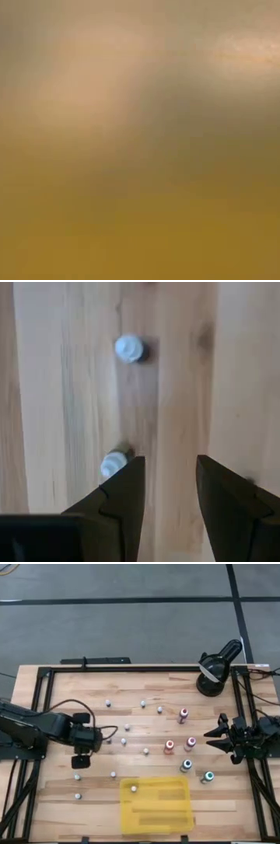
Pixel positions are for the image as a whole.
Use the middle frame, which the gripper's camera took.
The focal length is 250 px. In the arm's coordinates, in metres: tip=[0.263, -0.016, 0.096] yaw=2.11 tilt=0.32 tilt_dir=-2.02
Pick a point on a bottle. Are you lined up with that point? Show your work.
Bottle: pixel (113, 463)
Spot straight below the gripper: (185, 437)
Error right in the picture ≈ -0.052 m
Error up in the picture ≈ -0.017 m
Picture right, in the arm's axes = (cos(yaw), sin(yaw)) = (cos(2.11), sin(2.11)) = (-0.513, 0.858)
Picture up, in the arm's axes = (-sin(yaw), cos(yaw)) = (-0.858, -0.513)
Move = error right × picture right + error up × picture up = -0.052 × (-0.513, 0.858) + (-0.017) × (-0.858, -0.513) = (0.041, -0.036) m
Goal = tip + move = (0.263, -0.016) + (0.041, -0.036) = (0.304, -0.052) m
Distance to move = √(0.041² + (-0.036)²) = 0.055 m
Lined up (within 0.02 m)? 0.055 ≥ 0.02, so no
